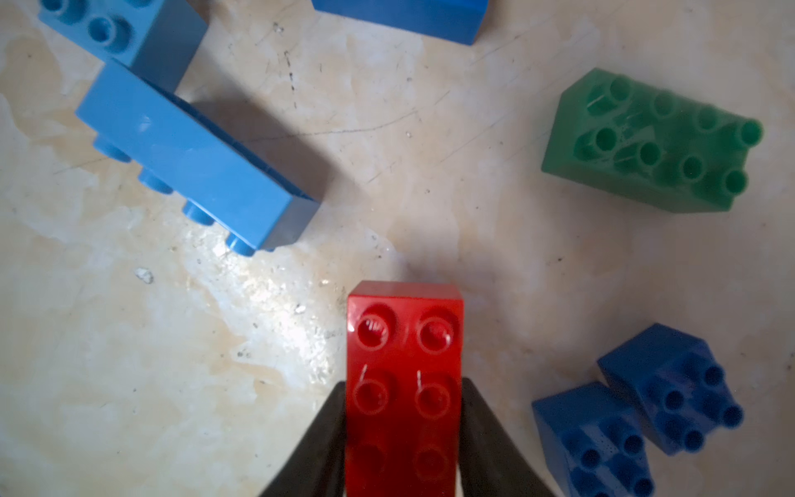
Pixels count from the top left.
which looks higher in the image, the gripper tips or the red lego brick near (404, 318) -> In the image, the red lego brick near (404, 318) appears higher than the gripper tips.
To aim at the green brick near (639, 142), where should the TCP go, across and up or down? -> 3 inches to the right and 3 inches up should do it.
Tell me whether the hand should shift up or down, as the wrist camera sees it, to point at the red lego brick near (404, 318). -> Looks like up.
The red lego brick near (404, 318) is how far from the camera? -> Depth: 3 inches.
